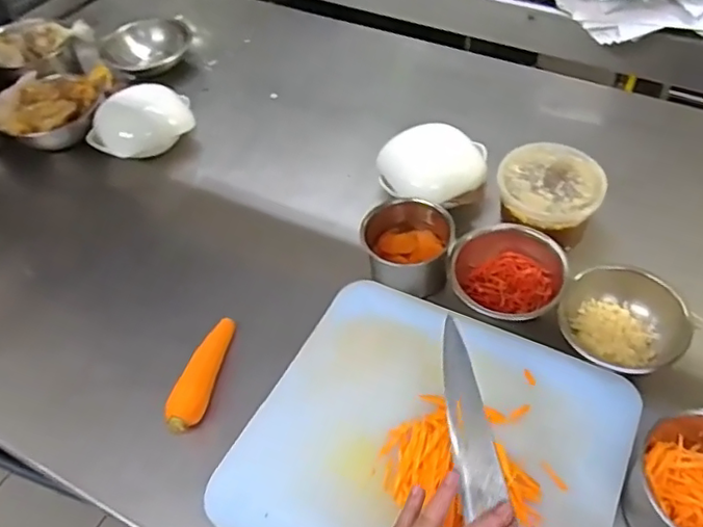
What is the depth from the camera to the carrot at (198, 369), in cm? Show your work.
Opposite edges: (224, 318), (177, 430)
Physical size parallel to the image plane ~ 15.0 cm
Size in pixels = sqrt((224 - 177)**2 + (430 - 318)**2) = 121 px
Focal length ~ 610 px
Depth = focal length * physical size / size in pixels = 610 * 15.0 / 121 = 75.6 cm
